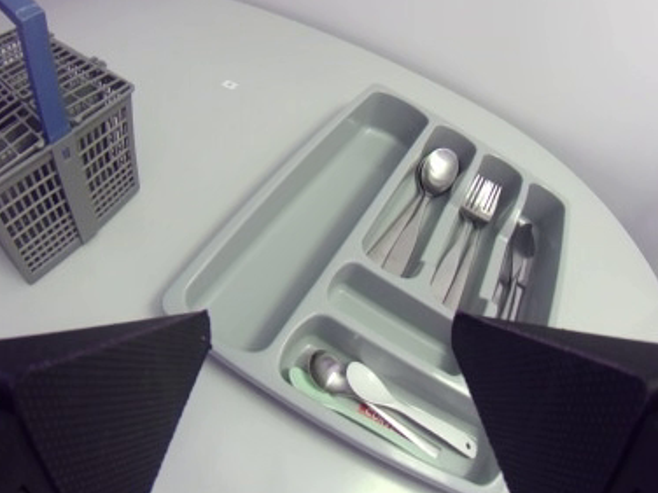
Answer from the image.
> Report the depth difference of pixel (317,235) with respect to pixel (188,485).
14.7 cm
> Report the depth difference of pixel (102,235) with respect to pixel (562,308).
-8.2 cm
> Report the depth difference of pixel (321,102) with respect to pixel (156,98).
6.9 cm
